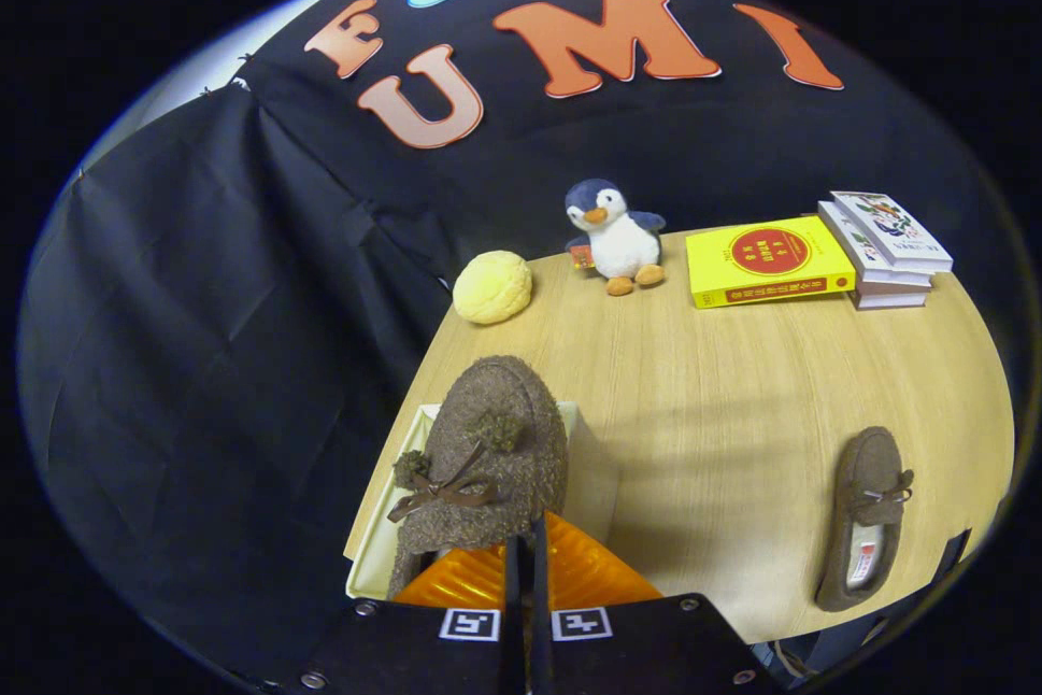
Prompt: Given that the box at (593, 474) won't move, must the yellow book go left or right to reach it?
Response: left

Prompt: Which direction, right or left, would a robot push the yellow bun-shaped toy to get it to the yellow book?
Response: right

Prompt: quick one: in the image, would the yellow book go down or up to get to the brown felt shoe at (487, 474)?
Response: down

